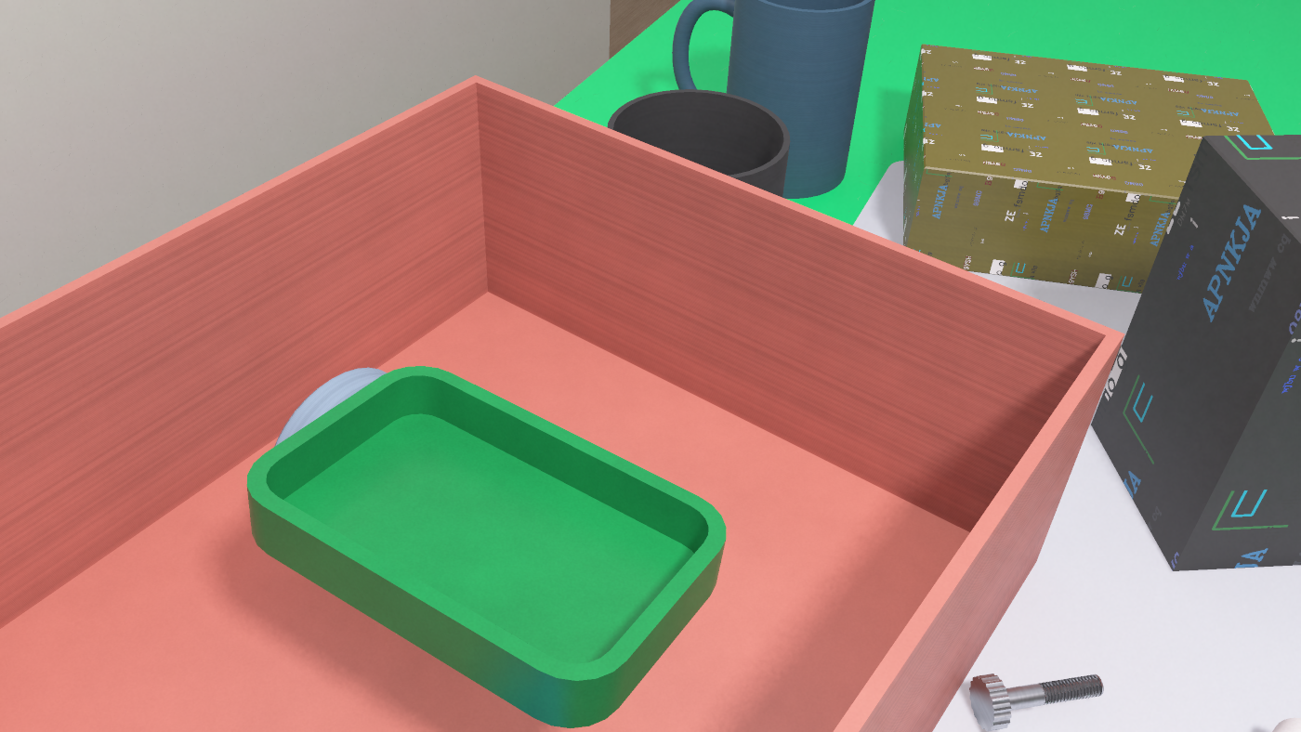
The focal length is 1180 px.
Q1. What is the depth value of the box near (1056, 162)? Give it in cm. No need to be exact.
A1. 62 centimeters.

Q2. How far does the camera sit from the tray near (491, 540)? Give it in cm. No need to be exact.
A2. 37 centimeters.

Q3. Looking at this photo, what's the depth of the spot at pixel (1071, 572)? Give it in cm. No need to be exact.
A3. 48 centimeters.

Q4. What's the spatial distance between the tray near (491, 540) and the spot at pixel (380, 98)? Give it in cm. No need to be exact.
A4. 68 centimeters.

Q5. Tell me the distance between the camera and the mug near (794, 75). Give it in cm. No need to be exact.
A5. 64 centimeters.

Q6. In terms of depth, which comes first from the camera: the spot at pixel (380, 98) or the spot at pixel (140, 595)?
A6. The spot at pixel (140, 595).

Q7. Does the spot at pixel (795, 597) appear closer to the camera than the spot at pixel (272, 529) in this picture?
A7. No.

